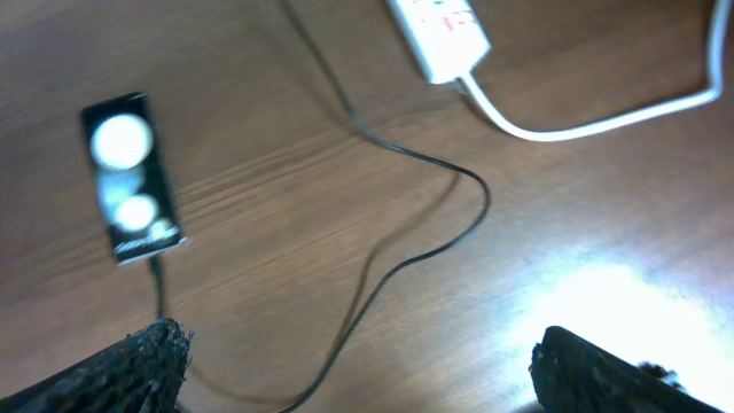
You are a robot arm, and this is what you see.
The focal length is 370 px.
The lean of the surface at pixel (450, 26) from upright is 88 deg.
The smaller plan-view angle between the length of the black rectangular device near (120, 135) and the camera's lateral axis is 71 deg.
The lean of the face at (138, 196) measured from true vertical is 89 deg.
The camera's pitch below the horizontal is 83 deg.
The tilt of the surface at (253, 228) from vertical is 90 deg.
